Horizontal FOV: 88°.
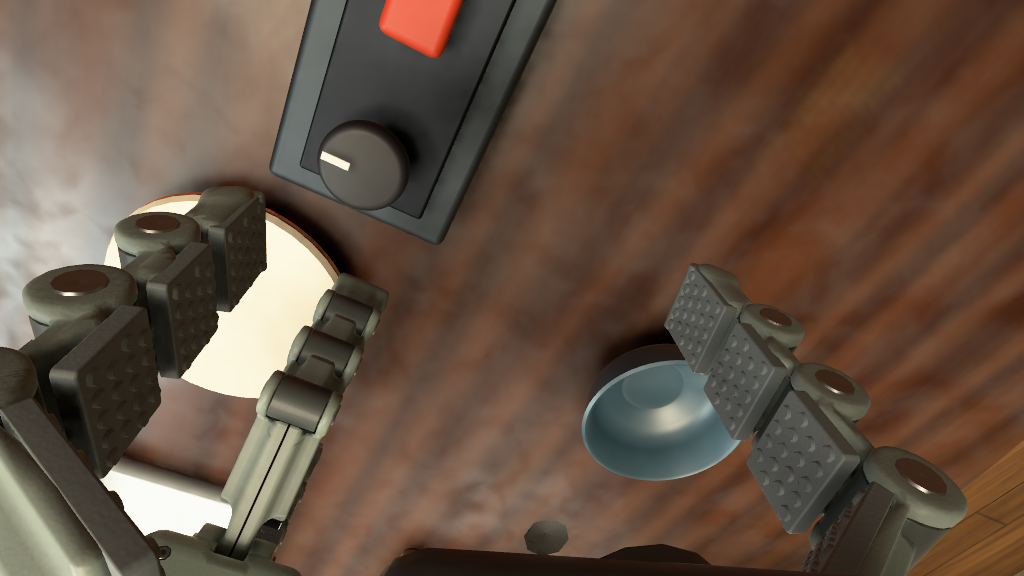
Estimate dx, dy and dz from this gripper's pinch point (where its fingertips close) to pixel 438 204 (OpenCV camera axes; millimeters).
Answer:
(-32, -38, 136)

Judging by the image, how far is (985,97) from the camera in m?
0.281

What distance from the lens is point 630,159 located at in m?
0.301

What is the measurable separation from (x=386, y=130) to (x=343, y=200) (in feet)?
0.129

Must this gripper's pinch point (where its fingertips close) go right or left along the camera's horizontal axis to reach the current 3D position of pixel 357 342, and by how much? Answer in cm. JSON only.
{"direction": "left", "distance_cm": 5.3}

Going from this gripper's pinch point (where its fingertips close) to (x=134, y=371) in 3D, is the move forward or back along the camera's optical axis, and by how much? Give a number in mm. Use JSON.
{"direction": "back", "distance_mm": 62}

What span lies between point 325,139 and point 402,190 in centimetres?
4.0

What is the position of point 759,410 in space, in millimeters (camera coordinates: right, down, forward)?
(55, 27, 119)

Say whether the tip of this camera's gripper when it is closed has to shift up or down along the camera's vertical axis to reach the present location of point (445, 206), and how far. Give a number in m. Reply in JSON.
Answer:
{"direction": "up", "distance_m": 0.037}

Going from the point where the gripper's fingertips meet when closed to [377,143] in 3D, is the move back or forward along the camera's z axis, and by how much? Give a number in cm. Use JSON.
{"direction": "forward", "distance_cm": 8.6}

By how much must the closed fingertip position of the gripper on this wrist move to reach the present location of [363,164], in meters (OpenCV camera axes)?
(-0.060, -0.049, 0.091)

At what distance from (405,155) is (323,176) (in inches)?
1.55

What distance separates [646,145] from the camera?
0.296 meters

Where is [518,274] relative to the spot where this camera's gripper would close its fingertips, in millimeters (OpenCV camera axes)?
(12, -2, 191)

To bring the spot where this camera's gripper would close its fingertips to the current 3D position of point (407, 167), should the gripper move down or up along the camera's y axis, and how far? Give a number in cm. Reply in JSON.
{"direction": "up", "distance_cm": 4.9}

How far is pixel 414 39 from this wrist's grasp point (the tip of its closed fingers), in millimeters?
122

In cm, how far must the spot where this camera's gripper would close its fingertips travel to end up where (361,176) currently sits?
12.1

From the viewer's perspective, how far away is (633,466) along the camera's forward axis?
0.378 metres

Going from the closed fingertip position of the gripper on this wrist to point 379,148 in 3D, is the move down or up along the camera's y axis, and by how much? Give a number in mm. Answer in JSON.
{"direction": "up", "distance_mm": 56}

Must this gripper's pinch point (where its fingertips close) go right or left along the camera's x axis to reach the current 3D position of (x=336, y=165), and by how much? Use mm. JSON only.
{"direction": "left", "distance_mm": 71}
